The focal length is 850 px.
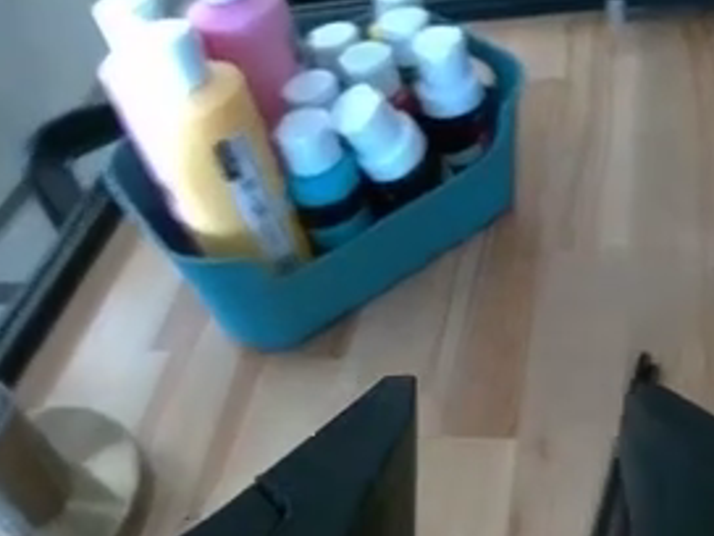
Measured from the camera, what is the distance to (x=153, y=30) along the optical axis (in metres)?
0.36

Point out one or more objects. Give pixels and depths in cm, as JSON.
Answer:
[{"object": "grey-blue bin", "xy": [439, 222], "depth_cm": 43.5}]

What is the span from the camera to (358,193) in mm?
420

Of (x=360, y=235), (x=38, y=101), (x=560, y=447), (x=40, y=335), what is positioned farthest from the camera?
(x=38, y=101)

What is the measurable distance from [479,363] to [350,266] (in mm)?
78

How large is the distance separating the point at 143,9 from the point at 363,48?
0.361 ft

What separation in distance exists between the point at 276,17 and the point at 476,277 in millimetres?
163

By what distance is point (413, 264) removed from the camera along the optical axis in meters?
0.45

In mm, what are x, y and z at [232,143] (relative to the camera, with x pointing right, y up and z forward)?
(-52, 53, 369)

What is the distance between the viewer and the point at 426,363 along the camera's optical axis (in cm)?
40.9

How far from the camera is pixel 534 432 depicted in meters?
0.36

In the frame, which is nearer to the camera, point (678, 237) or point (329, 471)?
point (329, 471)

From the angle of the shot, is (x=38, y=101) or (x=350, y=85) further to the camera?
(x=38, y=101)

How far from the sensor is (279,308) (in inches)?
16.17

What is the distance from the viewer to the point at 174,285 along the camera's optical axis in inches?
19.91

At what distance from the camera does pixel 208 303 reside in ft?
1.35

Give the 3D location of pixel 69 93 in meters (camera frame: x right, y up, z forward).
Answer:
(-0.900, 0.550, 2.803)

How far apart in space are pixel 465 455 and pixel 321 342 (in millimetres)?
108
